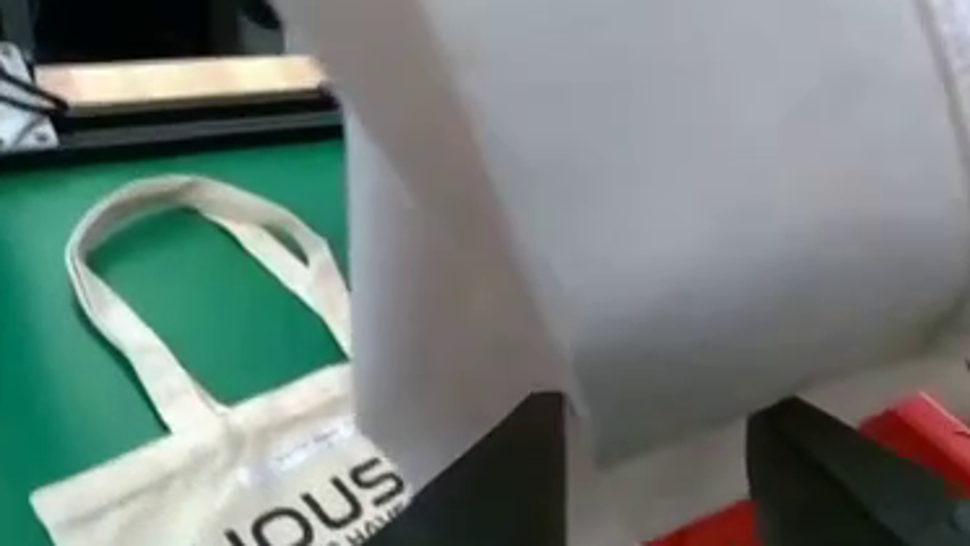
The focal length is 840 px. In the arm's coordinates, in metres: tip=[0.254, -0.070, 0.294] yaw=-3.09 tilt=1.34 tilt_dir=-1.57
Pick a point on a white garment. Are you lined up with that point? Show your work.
White garment: at (721, 193)
Spot straight below the gripper: (648, 445)
Gap right in the picture ≈ 0.001 m
Gap up in the picture ≈ 0.008 m
Picture right, in the arm's axes = (cos(yaw), sin(yaw)) = (cos(-3.09), sin(-3.09)) = (-0.999, -0.052)
Picture up, in the arm's axes = (-sin(yaw), cos(yaw)) = (0.052, -0.999)
Move = gap right · picture right + gap up · picture up = 0.001 · (-0.999, -0.052) + 0.008 · (0.052, -0.999) = (-0.001, -0.008) m
New position = tip + move = (0.254, -0.070) + (-0.001, -0.008) = (0.253, -0.078) m
Length of the move = √((-0.001)² + (-0.008)²) = 0.008 m
Lined up (within 0.02 m)? 0.008 < 0.02, so yes
